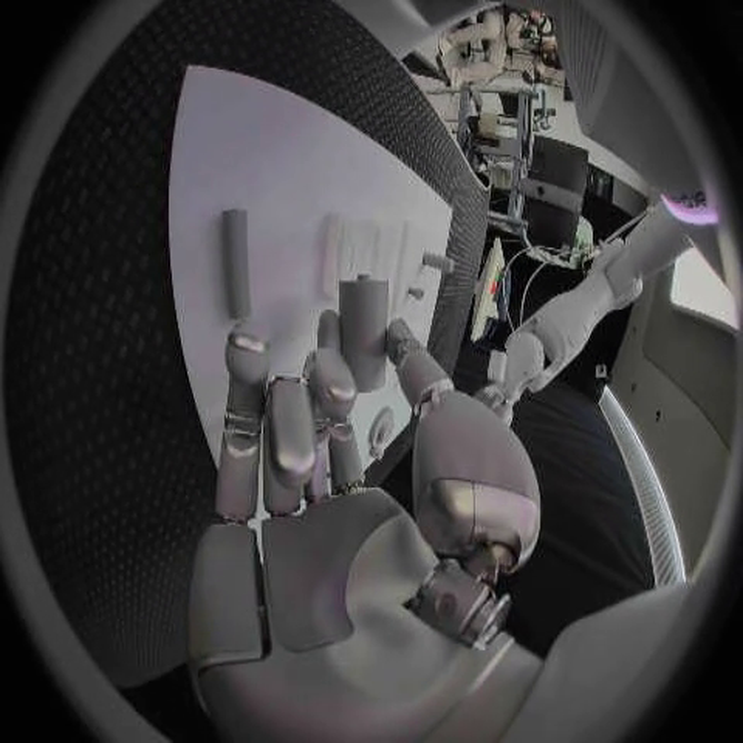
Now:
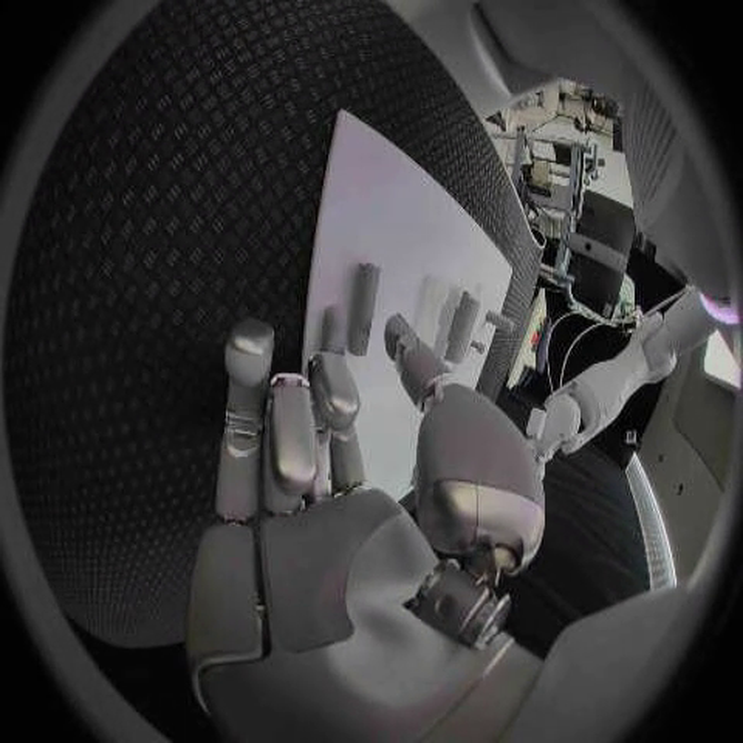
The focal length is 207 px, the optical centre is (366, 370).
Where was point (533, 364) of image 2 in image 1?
[495, 315]
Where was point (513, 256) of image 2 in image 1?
[451, 195]
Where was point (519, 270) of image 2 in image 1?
[461, 210]
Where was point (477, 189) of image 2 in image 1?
[394, 124]
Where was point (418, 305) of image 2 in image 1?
[327, 252]
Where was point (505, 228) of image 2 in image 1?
[438, 166]
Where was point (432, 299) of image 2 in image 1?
[346, 243]
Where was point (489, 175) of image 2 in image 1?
[410, 110]
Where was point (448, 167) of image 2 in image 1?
[351, 101]
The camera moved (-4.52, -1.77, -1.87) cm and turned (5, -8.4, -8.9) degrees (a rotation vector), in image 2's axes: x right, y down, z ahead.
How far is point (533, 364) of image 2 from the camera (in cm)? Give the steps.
In image 1: (495, 315)
Lens distortion: too large to triangulate
Depth: about 130.7 cm
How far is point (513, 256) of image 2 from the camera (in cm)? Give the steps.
In image 1: (451, 195)
Lens distortion: too large to triangulate
Depth: about 31.0 cm
